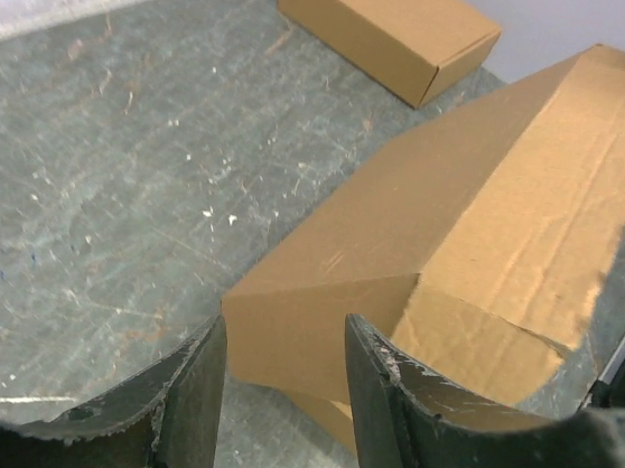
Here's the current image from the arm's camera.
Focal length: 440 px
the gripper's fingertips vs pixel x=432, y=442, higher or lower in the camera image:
Higher.
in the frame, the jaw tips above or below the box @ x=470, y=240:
Below.
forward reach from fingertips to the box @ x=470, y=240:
4.8 centimetres.
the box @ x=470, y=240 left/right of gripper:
Right.
